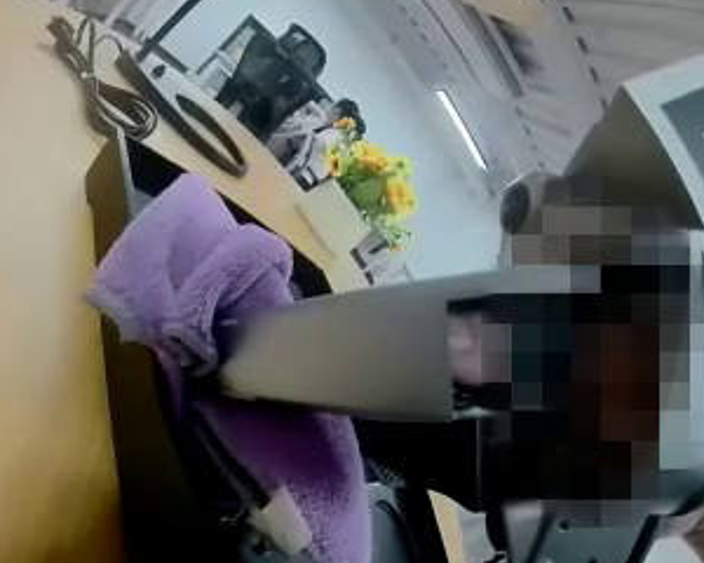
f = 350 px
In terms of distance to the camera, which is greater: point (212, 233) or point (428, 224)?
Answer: point (428, 224)
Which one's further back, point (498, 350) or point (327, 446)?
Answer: point (327, 446)
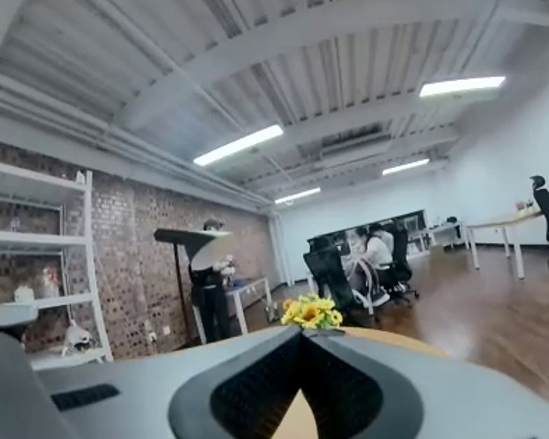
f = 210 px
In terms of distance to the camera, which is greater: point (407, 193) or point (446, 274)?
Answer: point (407, 193)
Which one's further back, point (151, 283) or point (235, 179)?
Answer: point (235, 179)
